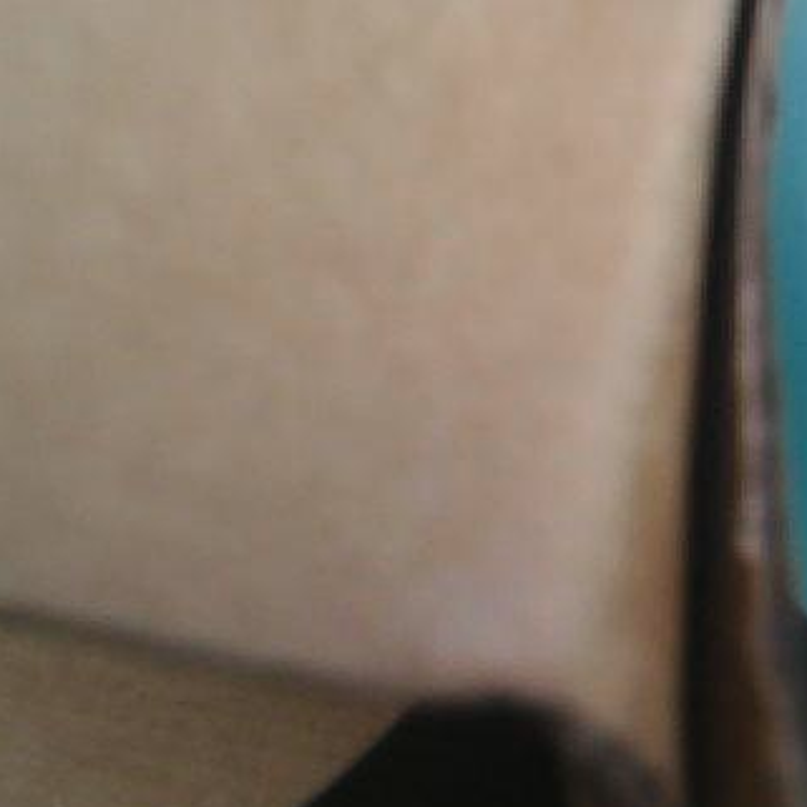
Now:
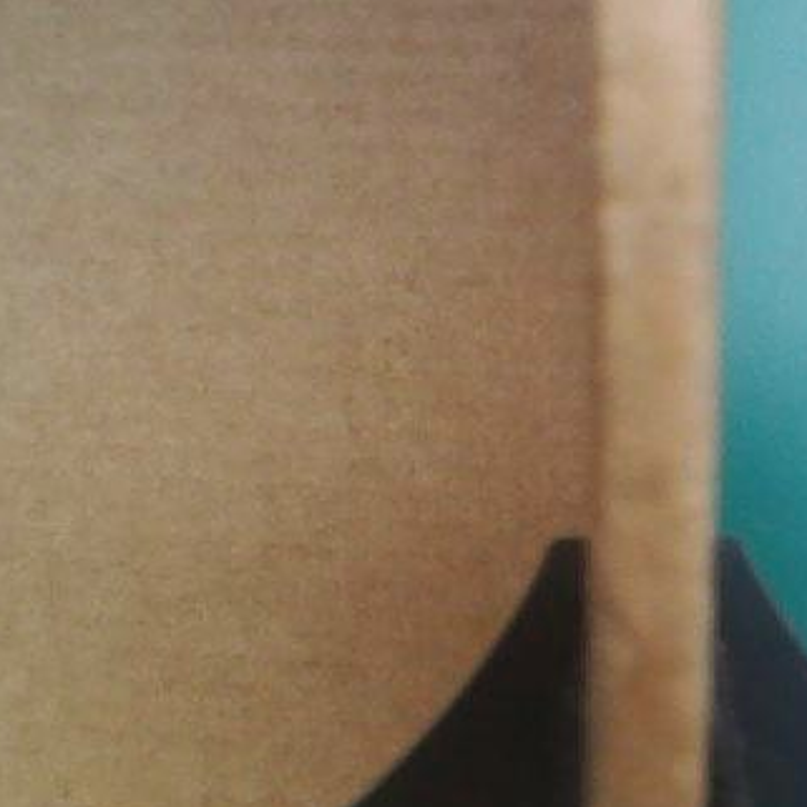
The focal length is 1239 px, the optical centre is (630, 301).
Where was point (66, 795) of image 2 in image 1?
out of view
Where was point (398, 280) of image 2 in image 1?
out of view
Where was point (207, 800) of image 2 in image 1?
out of view
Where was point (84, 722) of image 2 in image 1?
out of view
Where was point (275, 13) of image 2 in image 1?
out of view
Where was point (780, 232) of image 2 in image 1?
out of view
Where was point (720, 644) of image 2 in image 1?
on the gripper
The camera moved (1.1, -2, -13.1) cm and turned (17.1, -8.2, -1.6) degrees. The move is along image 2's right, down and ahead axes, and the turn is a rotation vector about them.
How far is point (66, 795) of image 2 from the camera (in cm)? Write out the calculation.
Same point in image 1: out of view, so can't triangulate
Depth by eye ≈ 17.2 cm
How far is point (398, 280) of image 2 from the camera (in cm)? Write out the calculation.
Same point in image 1: out of view, so can't triangulate
Depth by eye ≈ 15.4 cm
